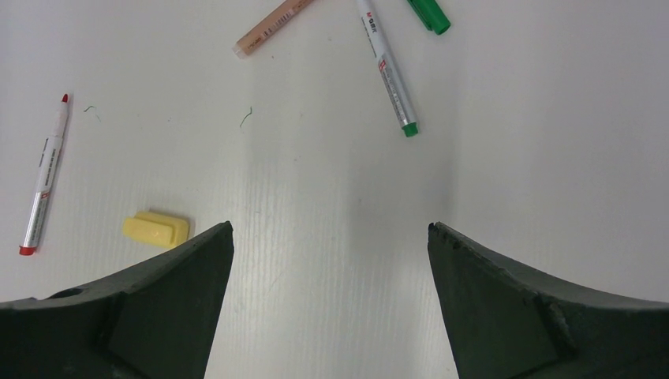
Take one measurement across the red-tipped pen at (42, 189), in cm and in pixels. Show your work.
True size ≈ 13.6 cm
Opposite edges: (27, 255), (66, 93)
Size in the image = √((66 - 27)² + (255 - 93)²) = 167 px
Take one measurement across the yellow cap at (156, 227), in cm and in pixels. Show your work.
True size ≈ 2.5 cm
Opposite edges: (153, 246), (160, 212)
Size in the image = √((160 - 153)² + (246 - 212)²) = 35 px
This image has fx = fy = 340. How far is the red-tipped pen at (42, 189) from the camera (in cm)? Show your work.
Depth = focal length · true size / size in the image = 340 · 13.6 / 167 = 27.7 cm
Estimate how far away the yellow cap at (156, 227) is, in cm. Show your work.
Depth = focal length · true size / size in the image = 340 · 2.5 / 35 = 24.3 cm
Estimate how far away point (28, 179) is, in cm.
28.3
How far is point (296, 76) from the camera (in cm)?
25.1
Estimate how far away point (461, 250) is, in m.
0.11
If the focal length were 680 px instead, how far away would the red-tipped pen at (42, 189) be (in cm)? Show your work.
Depth = focal length · true size / size in the image = 680 · 13.6 / 167 = 55.4 cm
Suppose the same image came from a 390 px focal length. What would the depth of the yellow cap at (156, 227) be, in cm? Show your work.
Depth = focal length · true size / size in the image = 390 · 2.5 / 35 = 27.9 cm
